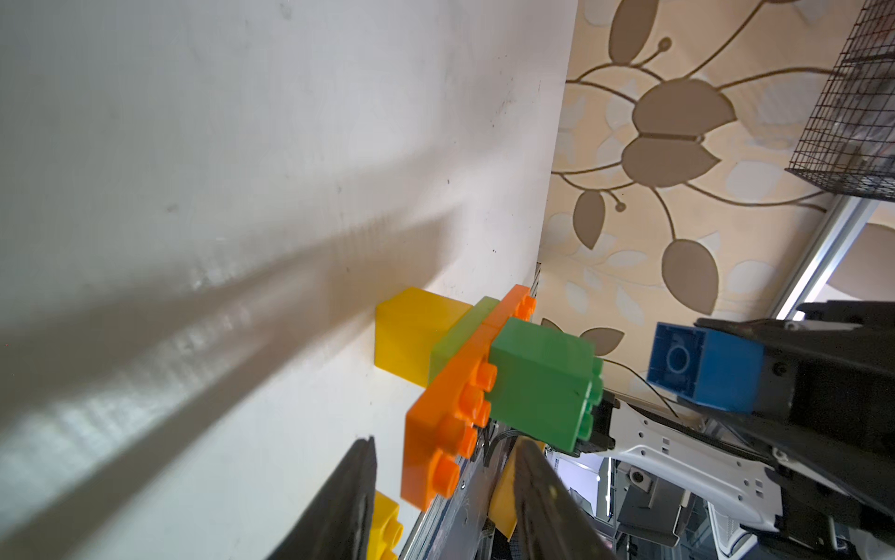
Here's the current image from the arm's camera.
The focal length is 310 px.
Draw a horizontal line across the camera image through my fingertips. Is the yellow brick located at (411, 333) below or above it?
Above.
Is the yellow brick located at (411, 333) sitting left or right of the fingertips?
Left.
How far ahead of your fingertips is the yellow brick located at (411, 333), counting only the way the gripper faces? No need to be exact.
Around 5cm.
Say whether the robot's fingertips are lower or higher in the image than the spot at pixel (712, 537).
Higher.
